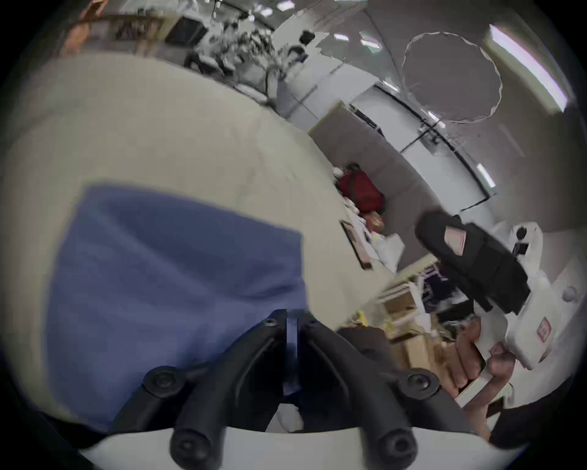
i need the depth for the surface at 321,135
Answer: The distance between the lens and the surface at 321,135 is 107 cm.
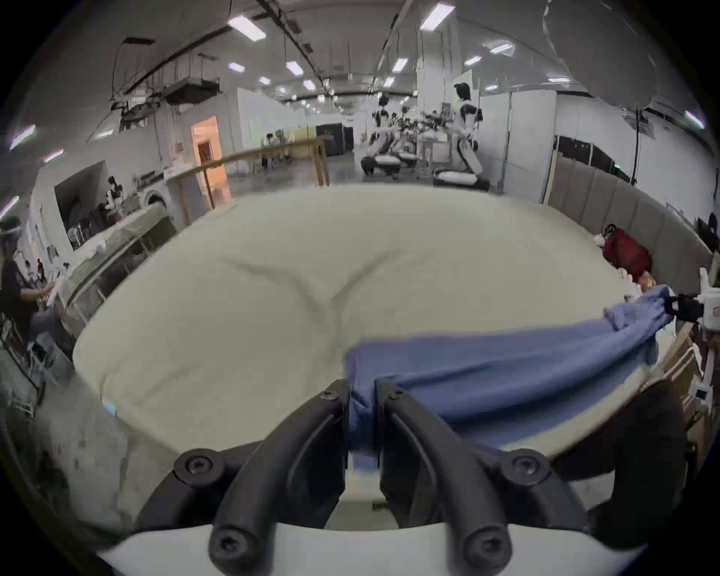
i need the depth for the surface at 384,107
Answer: The distance between the lens and the surface at 384,107 is 275 cm.
